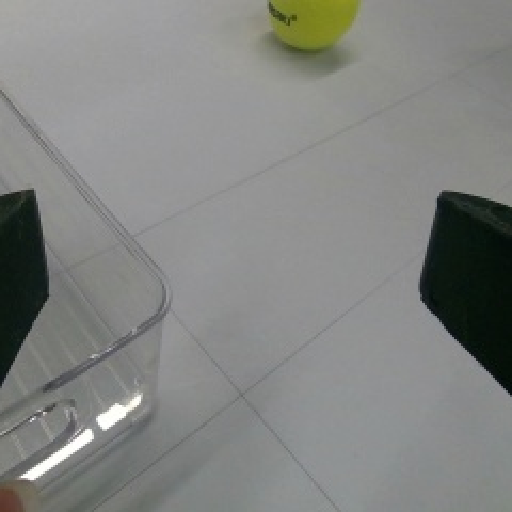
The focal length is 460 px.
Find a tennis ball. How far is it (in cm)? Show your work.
Pixel: (299, 30)
Endpoints: (274, 25), (348, 25)
Size in the image = 348 - 274 = 74 px
Actual size: about 5.3 cm
Depth = focal length * actual size / size in the image = 460 * 5.3 / 74 = 32.9 cm
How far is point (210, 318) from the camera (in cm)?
20.3
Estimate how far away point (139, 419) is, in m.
0.173
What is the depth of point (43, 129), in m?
0.270
